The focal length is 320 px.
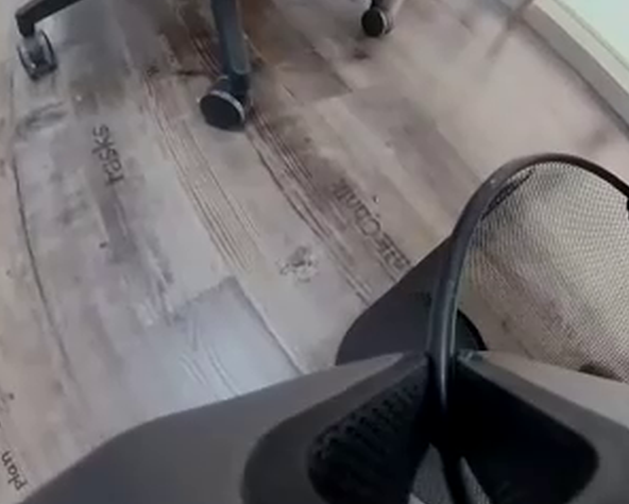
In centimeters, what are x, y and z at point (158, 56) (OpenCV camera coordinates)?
(-27.6, -29.7, 48.5)

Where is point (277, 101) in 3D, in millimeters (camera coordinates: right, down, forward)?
(-68, -227, 482)

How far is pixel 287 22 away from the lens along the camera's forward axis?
56.5 cm

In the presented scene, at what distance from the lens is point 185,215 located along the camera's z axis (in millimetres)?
398

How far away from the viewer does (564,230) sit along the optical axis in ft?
1.512

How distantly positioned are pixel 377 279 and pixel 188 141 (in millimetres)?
307

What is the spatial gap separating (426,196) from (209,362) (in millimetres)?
347

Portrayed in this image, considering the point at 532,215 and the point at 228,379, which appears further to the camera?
the point at 532,215

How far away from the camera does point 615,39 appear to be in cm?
72.8

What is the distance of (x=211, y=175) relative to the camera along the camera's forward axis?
421mm

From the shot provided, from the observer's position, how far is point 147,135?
430mm

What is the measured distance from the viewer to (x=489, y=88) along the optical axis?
23.30 inches

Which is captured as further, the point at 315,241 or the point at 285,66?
the point at 285,66

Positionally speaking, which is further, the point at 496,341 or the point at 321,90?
the point at 321,90

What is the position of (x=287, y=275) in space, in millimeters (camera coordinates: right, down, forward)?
(-30, 27, 386)

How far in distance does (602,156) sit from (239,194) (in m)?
0.852

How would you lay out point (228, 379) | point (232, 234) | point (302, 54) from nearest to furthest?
point (228, 379)
point (232, 234)
point (302, 54)

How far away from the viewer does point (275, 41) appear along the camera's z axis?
0.535m

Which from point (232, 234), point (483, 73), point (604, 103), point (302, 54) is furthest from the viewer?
point (604, 103)

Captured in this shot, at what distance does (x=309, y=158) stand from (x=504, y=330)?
14.27 inches

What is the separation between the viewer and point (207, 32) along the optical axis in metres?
0.519

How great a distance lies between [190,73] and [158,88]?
0.055 m

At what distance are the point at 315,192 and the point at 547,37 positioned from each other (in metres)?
1.104
